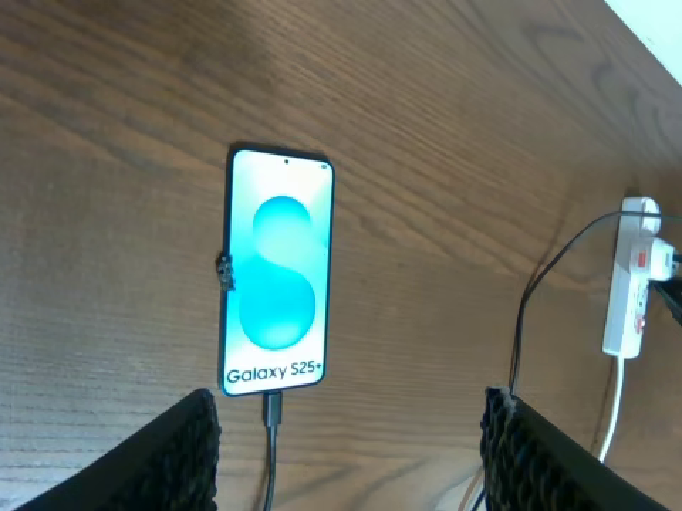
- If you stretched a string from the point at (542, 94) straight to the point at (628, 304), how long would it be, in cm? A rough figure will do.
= 29
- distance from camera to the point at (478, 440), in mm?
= 443
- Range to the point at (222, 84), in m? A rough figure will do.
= 0.29
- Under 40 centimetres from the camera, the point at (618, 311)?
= No.
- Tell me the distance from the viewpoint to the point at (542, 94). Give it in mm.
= 474
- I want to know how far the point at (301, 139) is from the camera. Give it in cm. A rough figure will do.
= 32
